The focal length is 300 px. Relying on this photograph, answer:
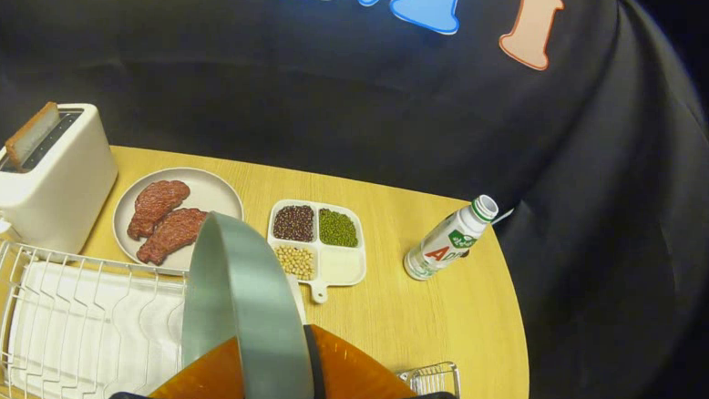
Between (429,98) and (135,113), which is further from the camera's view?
(429,98)

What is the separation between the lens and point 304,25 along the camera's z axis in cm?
43.5

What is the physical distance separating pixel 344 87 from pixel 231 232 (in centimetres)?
51.4

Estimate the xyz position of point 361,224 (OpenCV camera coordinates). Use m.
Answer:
(0.013, 0.052, 0.543)

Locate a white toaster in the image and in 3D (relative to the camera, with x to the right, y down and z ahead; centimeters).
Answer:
(46,179), at (-33.4, -3.4, 19.7)

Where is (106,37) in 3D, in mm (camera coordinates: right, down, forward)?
(-416, -357, 318)

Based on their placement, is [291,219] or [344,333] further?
[291,219]

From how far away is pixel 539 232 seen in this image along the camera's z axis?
0.807 metres

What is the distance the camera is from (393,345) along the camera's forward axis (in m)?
0.392

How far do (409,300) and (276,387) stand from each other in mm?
427

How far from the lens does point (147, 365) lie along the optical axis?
0.234m

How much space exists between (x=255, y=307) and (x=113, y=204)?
17.64 inches

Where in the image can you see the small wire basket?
(434, 377)

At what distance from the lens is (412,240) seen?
1.856 ft

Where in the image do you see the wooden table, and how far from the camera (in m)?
(425, 311), 0.459 m

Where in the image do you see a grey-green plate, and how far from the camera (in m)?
[247, 301], 0.091 m

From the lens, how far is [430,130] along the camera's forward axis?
2.234 feet

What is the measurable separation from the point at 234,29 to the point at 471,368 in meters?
0.771

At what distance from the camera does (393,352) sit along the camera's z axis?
1.260 ft

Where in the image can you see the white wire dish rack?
[78,324]

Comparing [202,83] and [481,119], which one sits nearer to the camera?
[202,83]

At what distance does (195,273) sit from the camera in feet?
0.632
